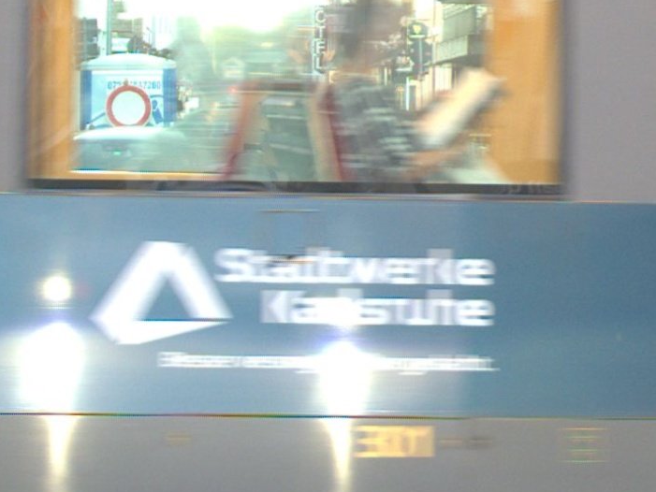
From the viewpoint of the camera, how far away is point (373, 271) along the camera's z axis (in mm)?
9473

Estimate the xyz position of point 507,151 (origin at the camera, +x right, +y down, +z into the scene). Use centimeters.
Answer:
(56, -29, 998)

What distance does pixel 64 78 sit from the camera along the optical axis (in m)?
9.43

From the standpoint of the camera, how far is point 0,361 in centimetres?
947

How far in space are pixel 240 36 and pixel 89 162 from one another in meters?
0.58

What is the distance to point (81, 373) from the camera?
945 cm

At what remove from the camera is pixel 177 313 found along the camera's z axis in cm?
949

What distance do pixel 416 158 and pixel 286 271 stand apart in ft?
1.74

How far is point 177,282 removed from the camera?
9.47 meters

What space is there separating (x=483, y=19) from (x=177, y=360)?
1361mm

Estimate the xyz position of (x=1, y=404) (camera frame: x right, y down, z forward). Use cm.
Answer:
(-96, 46, 945)

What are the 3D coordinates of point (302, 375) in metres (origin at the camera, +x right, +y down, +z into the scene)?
(-0.08, 0.38, 9.49)

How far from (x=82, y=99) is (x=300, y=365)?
101 centimetres

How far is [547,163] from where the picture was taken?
9.77m

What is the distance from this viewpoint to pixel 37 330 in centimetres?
943

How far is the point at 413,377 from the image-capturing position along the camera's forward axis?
9.52m

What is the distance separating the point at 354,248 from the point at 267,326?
13.6 inches

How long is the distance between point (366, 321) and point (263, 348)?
0.32 meters
